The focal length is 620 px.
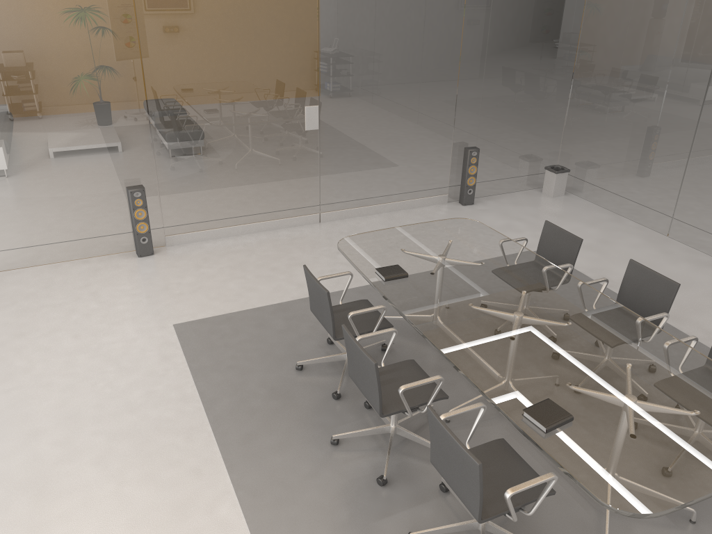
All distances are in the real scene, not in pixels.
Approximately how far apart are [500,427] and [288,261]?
9.44 ft

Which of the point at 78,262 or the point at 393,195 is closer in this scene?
the point at 78,262

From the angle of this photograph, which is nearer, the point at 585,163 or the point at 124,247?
the point at 124,247

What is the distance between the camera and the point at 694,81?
6.26m

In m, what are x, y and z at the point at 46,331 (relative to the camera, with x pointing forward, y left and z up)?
(4.90, 2.46, -0.51)

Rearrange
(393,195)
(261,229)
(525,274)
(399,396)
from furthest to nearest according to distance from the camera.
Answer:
(393,195)
(261,229)
(525,274)
(399,396)

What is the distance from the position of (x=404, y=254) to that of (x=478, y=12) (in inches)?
142

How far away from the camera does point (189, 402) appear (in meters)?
4.15

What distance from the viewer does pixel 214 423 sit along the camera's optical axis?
3.97 metres

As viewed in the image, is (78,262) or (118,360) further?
(78,262)

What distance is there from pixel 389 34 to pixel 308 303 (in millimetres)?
3050

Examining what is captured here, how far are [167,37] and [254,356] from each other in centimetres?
304

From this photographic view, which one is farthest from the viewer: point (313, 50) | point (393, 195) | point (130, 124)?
point (393, 195)

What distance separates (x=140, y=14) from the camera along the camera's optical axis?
539 centimetres

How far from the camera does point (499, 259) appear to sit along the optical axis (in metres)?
4.57

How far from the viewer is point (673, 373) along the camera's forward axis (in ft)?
10.9

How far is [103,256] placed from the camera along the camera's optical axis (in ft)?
20.1

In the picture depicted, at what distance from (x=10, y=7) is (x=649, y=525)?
5.84m

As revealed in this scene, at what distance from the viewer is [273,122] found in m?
6.31

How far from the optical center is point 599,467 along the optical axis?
2698 mm

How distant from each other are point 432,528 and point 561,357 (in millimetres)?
1169

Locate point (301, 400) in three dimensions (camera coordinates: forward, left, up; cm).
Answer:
(419, 37, -91)

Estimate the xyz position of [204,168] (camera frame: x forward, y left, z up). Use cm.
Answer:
(620, 153, 99)
